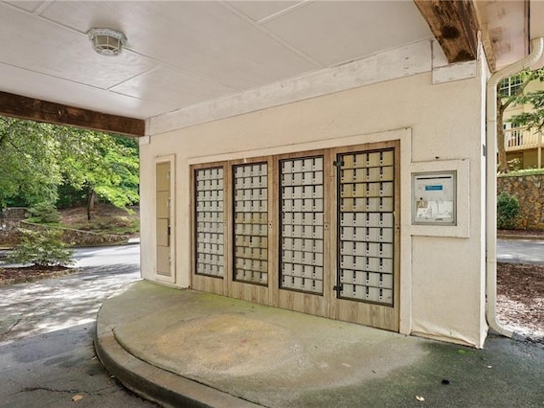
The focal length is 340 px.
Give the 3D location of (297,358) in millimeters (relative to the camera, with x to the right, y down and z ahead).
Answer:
(227, 1398, 3085)

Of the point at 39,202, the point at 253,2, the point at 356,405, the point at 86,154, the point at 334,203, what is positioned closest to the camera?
the point at 356,405

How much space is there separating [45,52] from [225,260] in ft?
11.4

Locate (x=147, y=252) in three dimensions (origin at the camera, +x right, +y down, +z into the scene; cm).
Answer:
(-245, 95, 666)

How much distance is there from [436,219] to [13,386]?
4162 mm

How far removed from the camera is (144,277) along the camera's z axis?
675cm

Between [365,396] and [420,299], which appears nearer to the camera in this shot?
[365,396]

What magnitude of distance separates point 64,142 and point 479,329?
35.0 ft

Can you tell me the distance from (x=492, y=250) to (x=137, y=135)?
19.7 feet

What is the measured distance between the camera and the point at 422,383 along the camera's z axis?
2.65m

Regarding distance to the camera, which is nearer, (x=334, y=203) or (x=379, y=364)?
(x=379, y=364)

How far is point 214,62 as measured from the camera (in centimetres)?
395

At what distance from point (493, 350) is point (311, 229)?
2222mm

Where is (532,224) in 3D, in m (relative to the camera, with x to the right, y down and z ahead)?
(10.74, 0.85, 14.38)

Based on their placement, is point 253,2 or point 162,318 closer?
point 253,2

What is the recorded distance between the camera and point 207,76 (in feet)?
14.3

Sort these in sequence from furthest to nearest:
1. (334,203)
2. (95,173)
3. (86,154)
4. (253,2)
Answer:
(95,173) > (86,154) > (334,203) > (253,2)

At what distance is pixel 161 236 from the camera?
6377mm

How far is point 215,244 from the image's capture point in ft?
18.1

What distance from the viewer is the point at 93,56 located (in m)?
3.72

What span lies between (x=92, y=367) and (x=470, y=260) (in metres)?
3.79

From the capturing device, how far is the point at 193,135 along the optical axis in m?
5.72

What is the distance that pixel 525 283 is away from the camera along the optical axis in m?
6.04
